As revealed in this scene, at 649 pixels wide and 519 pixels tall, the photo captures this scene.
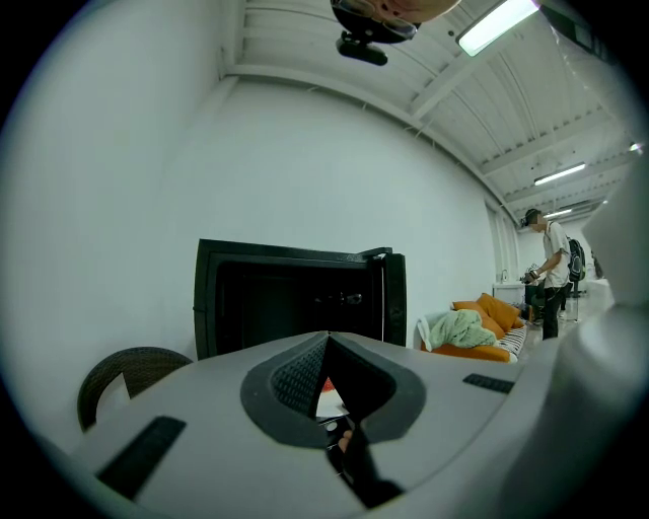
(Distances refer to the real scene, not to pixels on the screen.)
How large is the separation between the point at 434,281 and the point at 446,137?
6.727 feet

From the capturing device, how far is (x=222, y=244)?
223mm

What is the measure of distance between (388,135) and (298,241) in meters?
1.46

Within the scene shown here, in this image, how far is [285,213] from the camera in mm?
815

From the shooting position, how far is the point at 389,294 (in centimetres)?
31.1

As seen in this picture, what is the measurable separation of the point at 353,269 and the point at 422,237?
1163 mm

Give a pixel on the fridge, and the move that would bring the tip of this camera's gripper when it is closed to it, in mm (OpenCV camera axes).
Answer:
[285, 299], offset (-166, 101, 434)

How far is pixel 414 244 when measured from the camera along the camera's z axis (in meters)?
1.15

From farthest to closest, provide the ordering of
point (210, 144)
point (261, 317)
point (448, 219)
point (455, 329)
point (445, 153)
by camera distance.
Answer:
point (445, 153), point (448, 219), point (455, 329), point (210, 144), point (261, 317)

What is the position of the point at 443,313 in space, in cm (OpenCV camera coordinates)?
(92.9, 45.2, 102.5)

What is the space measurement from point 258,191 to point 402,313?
0.88 metres

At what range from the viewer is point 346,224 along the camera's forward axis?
941 mm

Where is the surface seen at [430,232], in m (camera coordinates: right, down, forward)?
(0.940, -0.232, 1.251)

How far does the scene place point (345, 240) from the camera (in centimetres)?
92.5

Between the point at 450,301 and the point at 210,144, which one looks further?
the point at 450,301

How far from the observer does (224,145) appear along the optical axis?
725 millimetres

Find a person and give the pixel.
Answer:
[553, 275]

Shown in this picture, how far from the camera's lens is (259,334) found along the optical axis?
1.606 ft

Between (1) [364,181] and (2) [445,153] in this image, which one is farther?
(2) [445,153]
